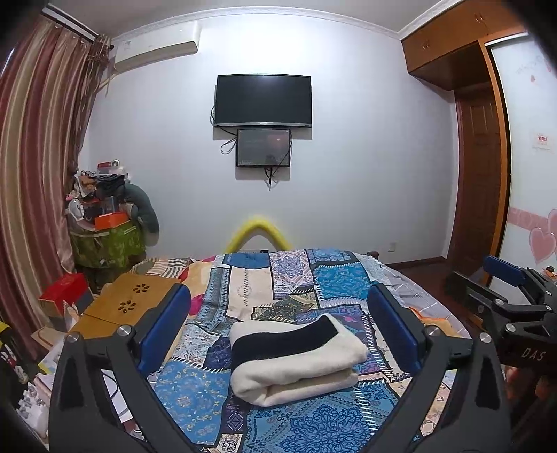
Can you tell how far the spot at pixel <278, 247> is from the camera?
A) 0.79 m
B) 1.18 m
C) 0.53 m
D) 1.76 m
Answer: D
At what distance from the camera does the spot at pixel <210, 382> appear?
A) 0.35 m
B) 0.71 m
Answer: A
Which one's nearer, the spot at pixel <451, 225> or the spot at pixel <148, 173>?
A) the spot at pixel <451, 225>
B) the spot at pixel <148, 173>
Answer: B
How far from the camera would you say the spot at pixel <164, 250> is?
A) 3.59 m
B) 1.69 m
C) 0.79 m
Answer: B
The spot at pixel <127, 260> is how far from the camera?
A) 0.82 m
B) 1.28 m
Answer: B
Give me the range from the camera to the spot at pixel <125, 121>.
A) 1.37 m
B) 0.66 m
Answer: A
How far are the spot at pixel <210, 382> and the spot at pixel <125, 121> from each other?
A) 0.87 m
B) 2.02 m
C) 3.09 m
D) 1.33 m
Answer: B
